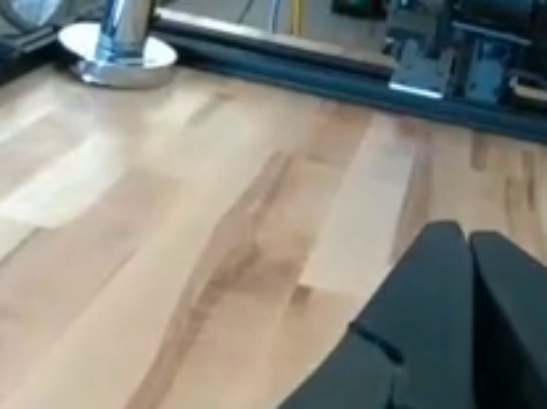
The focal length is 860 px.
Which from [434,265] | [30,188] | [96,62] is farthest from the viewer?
[96,62]

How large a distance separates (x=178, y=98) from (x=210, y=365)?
224 millimetres

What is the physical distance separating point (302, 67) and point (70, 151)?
0.595 ft

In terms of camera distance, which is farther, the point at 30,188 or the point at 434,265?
the point at 30,188

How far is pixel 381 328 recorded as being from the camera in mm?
77

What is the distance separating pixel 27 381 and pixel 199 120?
0.705 ft

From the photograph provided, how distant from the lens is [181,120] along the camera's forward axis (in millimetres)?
491

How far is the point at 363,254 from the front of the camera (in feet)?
1.30

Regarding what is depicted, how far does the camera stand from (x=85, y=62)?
1.724 ft

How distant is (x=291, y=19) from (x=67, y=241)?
349 mm

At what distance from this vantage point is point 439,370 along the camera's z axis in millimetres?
69

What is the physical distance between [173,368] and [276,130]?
0.20m

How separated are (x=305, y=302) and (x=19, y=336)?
0.360ft

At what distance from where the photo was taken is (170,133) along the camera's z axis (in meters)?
0.48

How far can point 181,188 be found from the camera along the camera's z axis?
43.0cm

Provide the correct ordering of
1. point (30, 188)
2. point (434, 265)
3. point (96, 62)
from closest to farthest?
point (434, 265) < point (30, 188) < point (96, 62)

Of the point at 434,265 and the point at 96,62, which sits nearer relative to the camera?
the point at 434,265

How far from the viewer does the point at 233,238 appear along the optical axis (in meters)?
0.40

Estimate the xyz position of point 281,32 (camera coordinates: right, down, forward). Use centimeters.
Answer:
(0.7, -12.5, 62.0)

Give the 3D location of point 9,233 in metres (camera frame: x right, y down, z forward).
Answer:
(-0.109, 0.011, 0.383)

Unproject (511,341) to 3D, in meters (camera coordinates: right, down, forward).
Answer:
(0.022, 0.013, 0.078)

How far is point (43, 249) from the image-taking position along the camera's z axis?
14.83 inches
